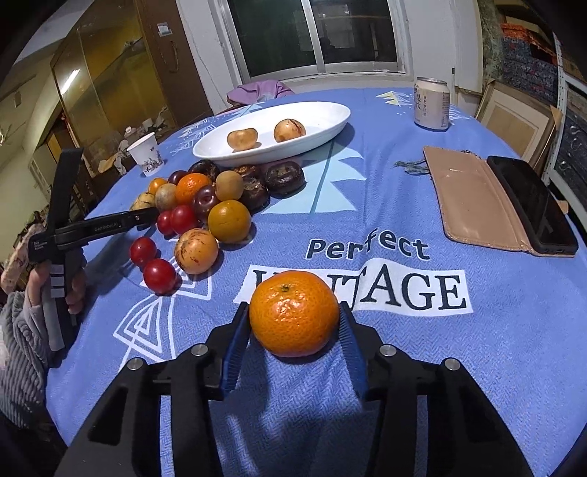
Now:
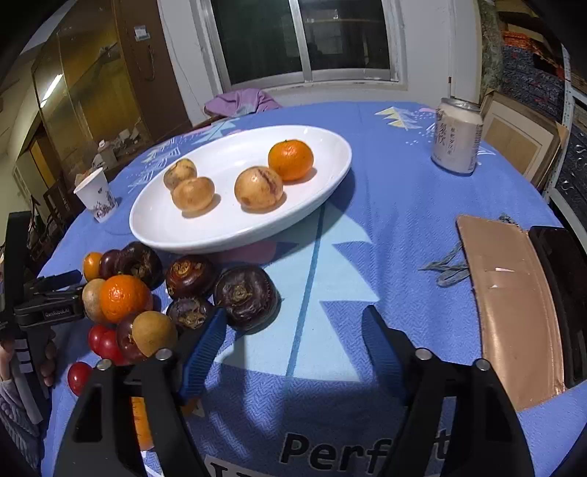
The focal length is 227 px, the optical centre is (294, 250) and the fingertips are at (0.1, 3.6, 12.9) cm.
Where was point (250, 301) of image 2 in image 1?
[289, 174]
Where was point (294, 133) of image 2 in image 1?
[310, 105]
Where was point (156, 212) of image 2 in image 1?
[214, 150]
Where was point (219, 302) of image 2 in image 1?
[268, 178]
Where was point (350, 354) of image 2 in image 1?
[350, 200]
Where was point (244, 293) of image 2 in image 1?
[285, 172]
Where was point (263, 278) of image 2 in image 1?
[296, 165]
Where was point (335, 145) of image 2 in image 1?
[341, 111]
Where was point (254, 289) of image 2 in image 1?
[291, 169]
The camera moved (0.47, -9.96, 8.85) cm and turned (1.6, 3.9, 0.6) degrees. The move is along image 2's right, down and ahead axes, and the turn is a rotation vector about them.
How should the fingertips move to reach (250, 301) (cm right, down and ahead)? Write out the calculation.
Same point in image 1: (289, 174)
Lens distortion: small
With the camera's turn undone = (289, 174) rotated by (-1.6, -3.9, -0.6) degrees = (273, 181)
Parallax in y = 181 − 301 = -120 px
Pixels from centre = 181 − 250 = -69 px
Depth = (focal length × move down − pixels from centre × move ahead) ÷ parallax = (227 × (-9.96) − (-69) × 8.85) ÷ (-120) = (-2260.92 − (-610.65)) ÷ (-120) = -1650.27 ÷ (-120) = 13.8 cm
Right of the camera ≈ -2.8 cm
Down from the camera ≈ 3.2 cm
Offset = (right, down, depth) − fingertips = (-2.8, 3.2, 13.8) − (0.1, 3.6, 12.9) = (-2.9, -0.4, 0.9) cm
Between the fingers? maybe
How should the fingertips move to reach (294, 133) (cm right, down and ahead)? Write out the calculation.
Same point in image 1: (310, 105)
Lens distortion: too large to triangulate
Estimated depth ≈ 29.0 cm
Right of the camera ≈ -0.1 cm
Down from the camera ≈ -16.6 cm
Offset = (right, down, depth) − fingertips = (-0.1, -16.6, 29.0) − (0.1, 3.6, 12.9) = (-0.2, -20.2, 16.1) cm
Between the fingers? no
